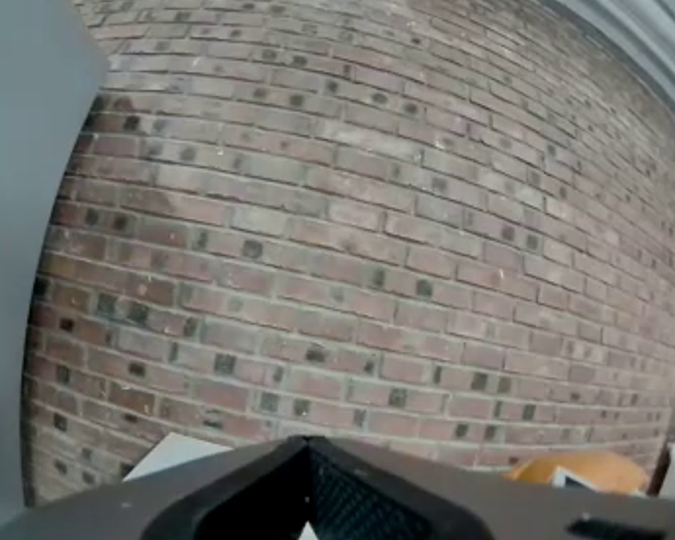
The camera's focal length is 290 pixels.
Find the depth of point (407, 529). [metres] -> 0.051
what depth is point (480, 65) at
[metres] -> 0.721
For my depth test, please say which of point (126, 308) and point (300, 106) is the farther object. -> point (300, 106)
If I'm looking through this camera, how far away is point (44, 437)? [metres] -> 0.411
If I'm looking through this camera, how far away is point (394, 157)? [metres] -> 0.631
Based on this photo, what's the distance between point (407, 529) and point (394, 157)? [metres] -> 0.663
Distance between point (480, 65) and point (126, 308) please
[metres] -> 1.071
